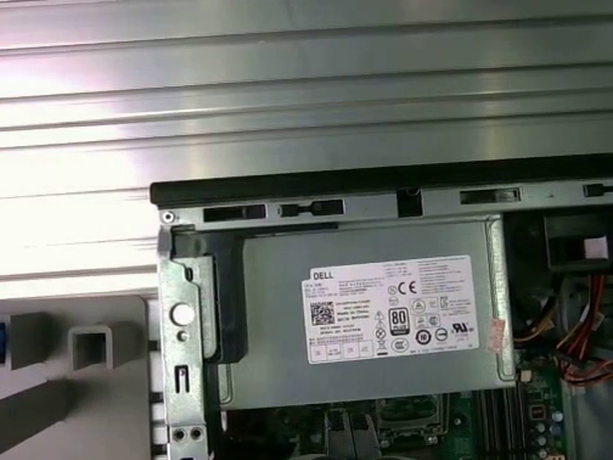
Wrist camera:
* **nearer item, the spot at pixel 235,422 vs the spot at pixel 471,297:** The spot at pixel 471,297
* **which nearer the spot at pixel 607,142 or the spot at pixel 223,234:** The spot at pixel 223,234
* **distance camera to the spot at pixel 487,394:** 34.2 cm
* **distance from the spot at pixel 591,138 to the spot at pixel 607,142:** 1.4 cm
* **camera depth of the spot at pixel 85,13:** 39.4 cm
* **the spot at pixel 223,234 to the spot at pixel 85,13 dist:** 29.0 cm
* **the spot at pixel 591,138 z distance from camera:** 38.2 cm
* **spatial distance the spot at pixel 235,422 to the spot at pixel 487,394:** 18.5 cm
